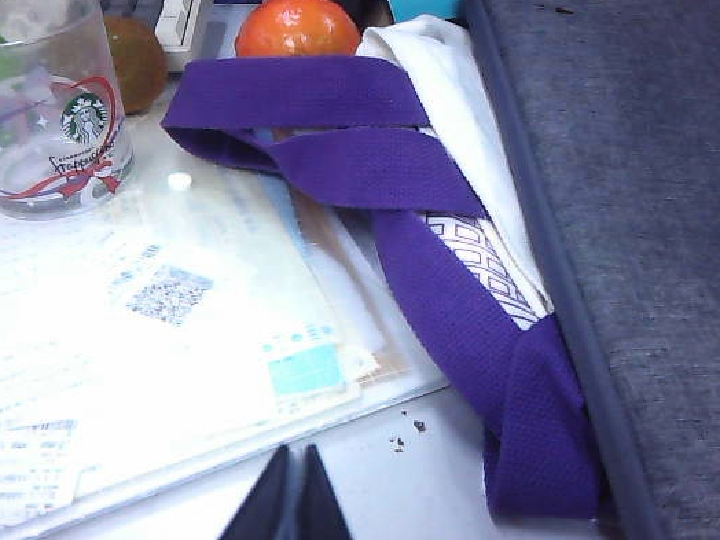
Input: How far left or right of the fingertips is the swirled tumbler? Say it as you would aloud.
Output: Left by thirteen centimetres
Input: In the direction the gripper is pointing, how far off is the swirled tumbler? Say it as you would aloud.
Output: Nineteen centimetres
